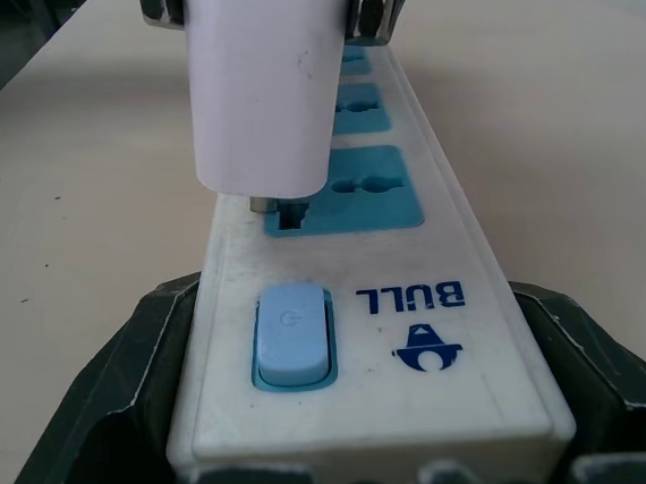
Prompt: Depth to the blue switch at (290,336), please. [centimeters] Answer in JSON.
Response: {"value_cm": 6.8}

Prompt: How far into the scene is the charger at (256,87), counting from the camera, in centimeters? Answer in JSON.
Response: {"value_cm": 7.0}

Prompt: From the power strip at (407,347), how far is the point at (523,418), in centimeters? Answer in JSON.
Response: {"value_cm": 1.8}

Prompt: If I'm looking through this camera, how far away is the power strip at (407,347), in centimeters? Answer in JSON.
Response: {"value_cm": 6.9}

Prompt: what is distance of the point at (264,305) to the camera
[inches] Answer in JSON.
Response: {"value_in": 2.9}

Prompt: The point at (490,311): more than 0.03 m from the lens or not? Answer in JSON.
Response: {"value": true}

